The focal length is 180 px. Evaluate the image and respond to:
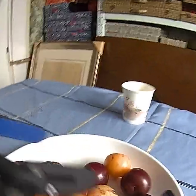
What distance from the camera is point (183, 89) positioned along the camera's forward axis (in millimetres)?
1134

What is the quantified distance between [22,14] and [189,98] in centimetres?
150.6

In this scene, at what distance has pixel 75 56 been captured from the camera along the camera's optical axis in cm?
141.7

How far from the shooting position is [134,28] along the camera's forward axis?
1.266 meters

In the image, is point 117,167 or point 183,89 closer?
point 117,167

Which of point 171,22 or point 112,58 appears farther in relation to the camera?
point 112,58

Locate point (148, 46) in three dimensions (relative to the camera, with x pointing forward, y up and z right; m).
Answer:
(1.208, 0.370, 0.339)

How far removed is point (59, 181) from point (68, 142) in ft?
0.698

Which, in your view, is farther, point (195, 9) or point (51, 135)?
point (195, 9)

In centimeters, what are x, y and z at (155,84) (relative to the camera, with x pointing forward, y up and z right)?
(123.0, 10.2, 38.8)

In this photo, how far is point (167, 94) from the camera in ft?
3.926

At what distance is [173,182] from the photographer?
21.2 cm

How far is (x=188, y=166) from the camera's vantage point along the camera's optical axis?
11.58 inches

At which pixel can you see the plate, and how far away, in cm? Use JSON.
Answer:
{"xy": [83, 146], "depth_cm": 29.5}

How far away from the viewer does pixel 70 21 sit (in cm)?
153.2

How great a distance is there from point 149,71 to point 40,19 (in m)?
1.140

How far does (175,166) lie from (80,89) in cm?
40.4

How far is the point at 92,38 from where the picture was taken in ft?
4.824
